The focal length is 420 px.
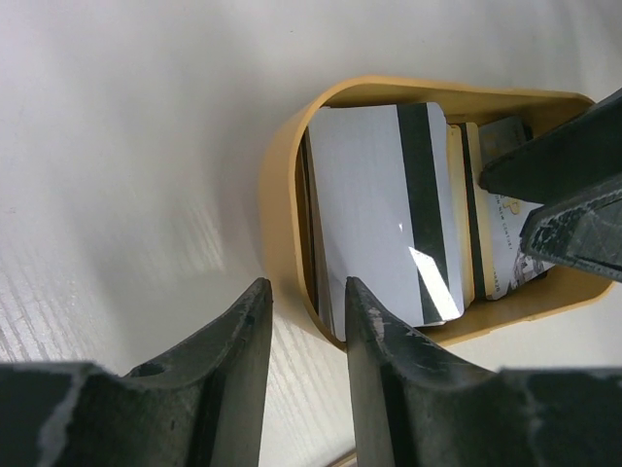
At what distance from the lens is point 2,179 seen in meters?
0.14

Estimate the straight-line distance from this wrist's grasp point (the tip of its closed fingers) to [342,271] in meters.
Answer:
0.01

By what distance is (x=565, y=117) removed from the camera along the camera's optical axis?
0.690ft

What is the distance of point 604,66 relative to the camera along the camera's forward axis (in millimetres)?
278

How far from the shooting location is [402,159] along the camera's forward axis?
158 mm

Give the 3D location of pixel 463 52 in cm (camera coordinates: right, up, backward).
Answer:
(8.1, 9.7, -22.3)

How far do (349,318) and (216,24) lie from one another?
12.6 centimetres

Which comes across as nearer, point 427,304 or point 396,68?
point 427,304

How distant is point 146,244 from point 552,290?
0.621 feet

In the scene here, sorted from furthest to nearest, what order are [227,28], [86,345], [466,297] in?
1. [466,297]
2. [227,28]
3. [86,345]

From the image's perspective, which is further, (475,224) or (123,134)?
(475,224)

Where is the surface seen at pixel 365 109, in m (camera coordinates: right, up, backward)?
(0.020, 0.046, -0.154)

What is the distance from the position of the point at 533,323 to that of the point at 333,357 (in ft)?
0.44

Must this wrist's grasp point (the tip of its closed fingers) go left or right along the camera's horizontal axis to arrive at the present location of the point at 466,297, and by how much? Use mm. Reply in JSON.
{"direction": "right", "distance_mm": 72}

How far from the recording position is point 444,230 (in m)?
0.16

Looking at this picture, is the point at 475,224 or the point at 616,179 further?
the point at 475,224

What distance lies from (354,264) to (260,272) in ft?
0.14

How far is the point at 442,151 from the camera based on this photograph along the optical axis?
0.16 meters

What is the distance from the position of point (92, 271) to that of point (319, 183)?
85 mm

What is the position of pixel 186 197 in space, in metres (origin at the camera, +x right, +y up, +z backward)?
(-0.047, 0.014, -0.160)

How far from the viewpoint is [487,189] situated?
0.20 meters

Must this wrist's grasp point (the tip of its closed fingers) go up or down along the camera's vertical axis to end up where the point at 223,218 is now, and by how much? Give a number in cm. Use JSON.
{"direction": "up", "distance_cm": 2.5}

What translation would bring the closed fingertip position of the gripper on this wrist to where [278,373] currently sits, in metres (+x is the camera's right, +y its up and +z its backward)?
(-0.012, -0.039, -0.025)

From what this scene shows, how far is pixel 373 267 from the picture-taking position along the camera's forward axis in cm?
15.5

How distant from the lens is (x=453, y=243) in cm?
16.4

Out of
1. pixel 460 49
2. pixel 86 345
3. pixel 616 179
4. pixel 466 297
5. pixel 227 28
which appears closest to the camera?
pixel 616 179

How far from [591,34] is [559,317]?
0.610ft
